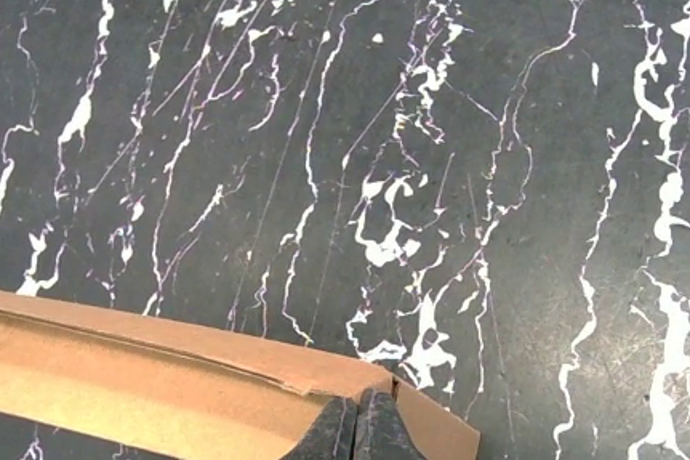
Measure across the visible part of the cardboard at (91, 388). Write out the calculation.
Real size ≈ 3.4 cm
Opposite edges: (82, 432), (108, 310)
Size in pixels = sqrt((108 - 82)^2 + (432 - 310)^2) = 125 px
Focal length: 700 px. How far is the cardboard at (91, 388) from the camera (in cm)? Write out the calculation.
Depth = focal length * real size / size in pixels = 700 * 3.4 / 125 = 19.0 cm
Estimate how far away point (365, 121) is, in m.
0.32
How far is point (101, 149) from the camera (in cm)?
36.3
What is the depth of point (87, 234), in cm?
35.8
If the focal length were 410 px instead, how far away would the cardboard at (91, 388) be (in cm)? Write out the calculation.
Depth = focal length * real size / size in pixels = 410 * 3.4 / 125 = 11.2 cm
